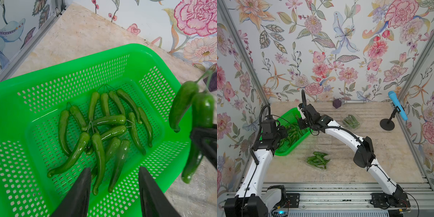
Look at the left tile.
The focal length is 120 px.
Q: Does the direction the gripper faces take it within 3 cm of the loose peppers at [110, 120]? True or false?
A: False
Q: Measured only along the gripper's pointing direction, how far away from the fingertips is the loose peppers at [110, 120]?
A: 6.7 in
